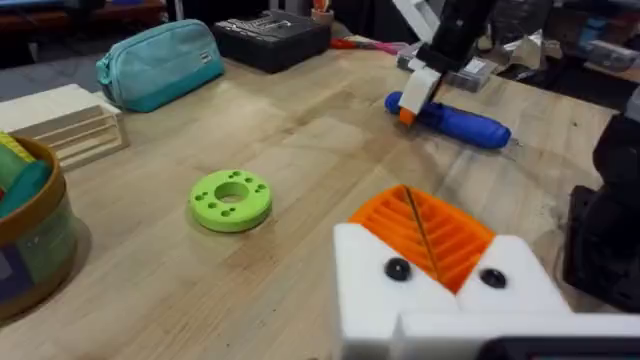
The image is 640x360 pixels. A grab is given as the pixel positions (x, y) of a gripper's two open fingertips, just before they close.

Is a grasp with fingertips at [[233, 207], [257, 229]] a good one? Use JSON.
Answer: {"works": true}

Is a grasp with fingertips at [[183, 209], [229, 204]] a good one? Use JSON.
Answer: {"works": true}

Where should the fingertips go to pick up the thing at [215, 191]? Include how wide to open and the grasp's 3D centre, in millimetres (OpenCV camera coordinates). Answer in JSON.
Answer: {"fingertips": [[185, 233], [233, 201]], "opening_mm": 67, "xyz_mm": [-115, 36, 394]}

